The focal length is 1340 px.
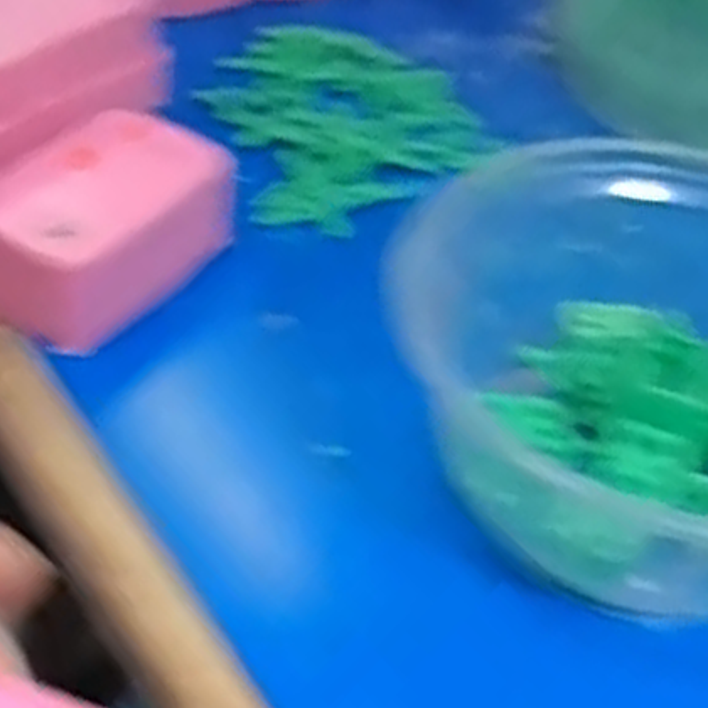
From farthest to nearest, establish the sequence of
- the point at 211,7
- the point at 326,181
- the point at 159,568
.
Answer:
the point at 211,7
the point at 326,181
the point at 159,568

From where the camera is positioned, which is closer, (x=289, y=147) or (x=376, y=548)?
(x=376, y=548)

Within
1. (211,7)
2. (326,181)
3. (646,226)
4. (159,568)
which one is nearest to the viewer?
(159,568)

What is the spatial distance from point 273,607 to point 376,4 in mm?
272

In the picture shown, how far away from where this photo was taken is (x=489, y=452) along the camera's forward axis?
322 millimetres

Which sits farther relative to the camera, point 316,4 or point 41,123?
point 316,4

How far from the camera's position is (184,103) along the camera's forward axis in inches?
17.91

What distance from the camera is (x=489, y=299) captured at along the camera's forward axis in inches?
14.52

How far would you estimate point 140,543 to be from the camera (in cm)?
32.4

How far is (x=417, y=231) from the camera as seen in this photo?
329 mm

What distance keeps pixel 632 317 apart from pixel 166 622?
14.8 centimetres

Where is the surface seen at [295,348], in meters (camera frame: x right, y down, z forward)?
(-0.017, -0.002, 0.378)

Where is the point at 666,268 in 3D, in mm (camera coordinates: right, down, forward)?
(85, -23, 367)

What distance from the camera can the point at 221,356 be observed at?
1.250 feet

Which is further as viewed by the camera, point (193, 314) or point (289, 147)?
point (289, 147)

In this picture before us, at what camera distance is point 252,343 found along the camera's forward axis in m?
0.383

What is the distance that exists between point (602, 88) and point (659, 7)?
3.6 centimetres

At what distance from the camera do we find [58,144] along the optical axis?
0.387 m

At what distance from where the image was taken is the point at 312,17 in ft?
1.667

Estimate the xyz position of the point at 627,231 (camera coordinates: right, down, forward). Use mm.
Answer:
(74, -33, 366)

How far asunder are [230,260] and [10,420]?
85 mm

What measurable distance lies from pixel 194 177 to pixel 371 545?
11.7 centimetres
